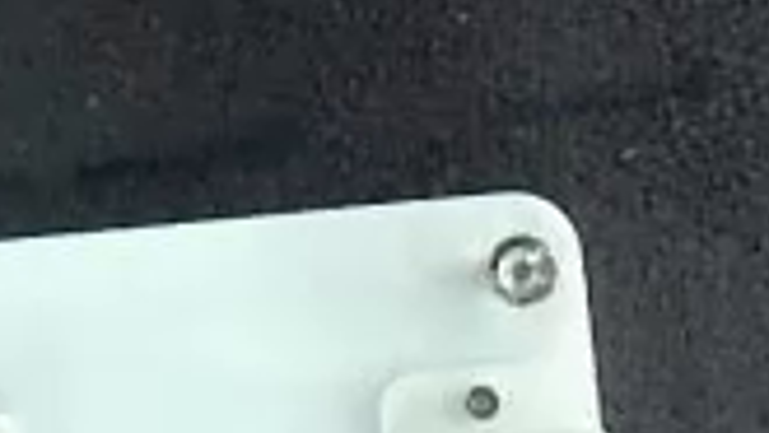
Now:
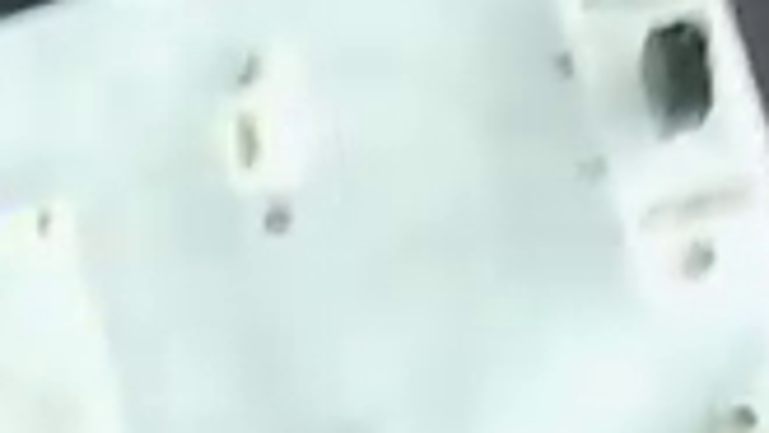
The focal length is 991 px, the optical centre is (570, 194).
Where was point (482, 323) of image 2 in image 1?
out of view
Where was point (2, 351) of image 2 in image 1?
out of view
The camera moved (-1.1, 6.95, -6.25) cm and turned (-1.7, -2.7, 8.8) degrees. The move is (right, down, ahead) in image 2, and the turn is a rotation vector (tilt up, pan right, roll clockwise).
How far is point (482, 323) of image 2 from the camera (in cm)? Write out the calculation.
Same point in image 1: out of view, so can't triangulate
Depth by eye ≈ 18.9 cm
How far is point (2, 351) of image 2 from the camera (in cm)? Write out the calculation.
Same point in image 1: out of view, so can't triangulate
Depth by eye ≈ 17.8 cm
